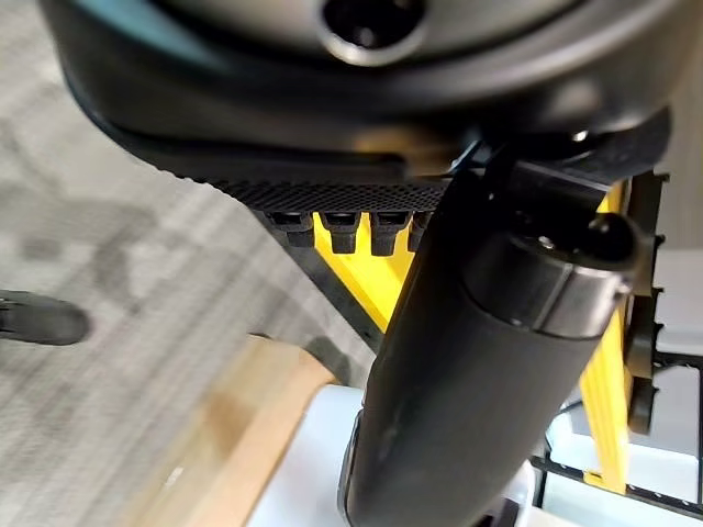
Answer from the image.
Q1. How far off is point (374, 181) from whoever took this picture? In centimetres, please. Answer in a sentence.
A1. From the viewpoint of this photo, point (374, 181) is 7.2 centimetres away.

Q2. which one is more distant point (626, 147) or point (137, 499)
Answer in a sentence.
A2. Of point (626, 147) and point (137, 499), the more remote from the camera is point (137, 499).

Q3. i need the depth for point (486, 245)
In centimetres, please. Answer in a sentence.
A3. From where the picture was taken, point (486, 245) is about 6.1 centimetres away.

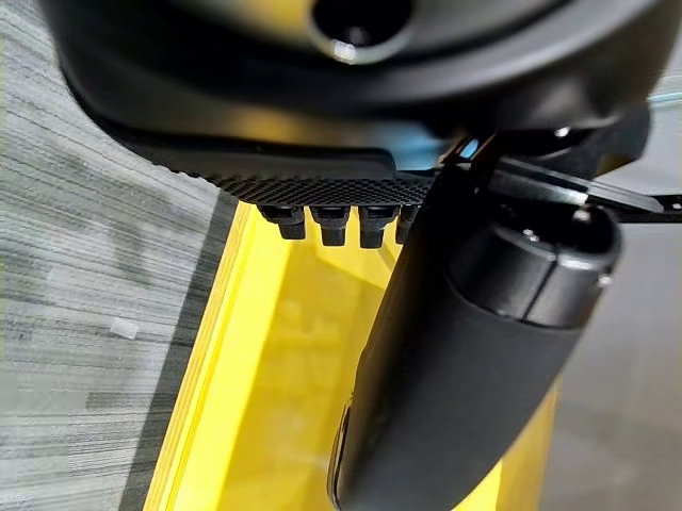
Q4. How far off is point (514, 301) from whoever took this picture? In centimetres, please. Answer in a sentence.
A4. From the viewpoint of this photo, point (514, 301) is 6.0 centimetres away.

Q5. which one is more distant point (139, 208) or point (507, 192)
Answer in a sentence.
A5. Of point (139, 208) and point (507, 192), the more remote from the camera is point (139, 208).

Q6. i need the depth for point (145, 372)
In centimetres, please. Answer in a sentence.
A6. From where the picture was taken, point (145, 372) is about 62.5 centimetres away.

